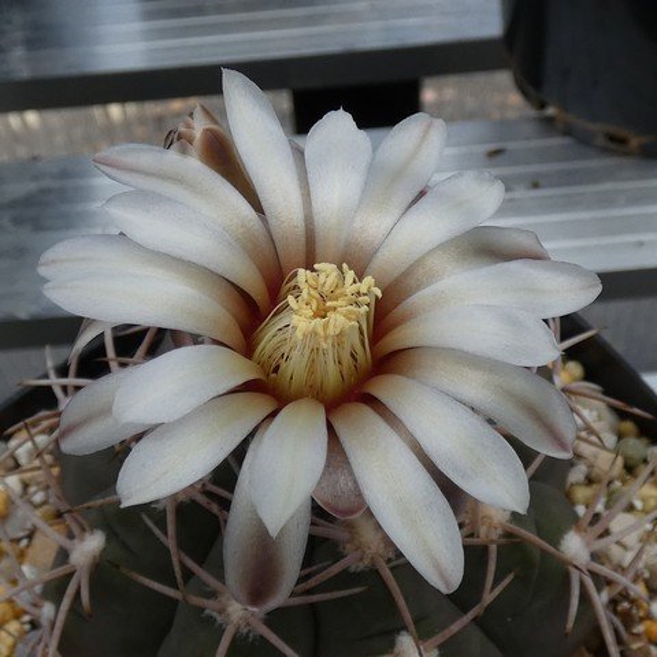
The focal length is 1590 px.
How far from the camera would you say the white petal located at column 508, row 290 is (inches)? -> 6 inches
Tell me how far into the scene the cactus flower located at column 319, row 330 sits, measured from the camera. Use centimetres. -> 14 centimetres
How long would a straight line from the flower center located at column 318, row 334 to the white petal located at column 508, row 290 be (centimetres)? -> 2 centimetres
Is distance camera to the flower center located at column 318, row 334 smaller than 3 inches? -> no
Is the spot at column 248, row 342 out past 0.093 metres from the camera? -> yes
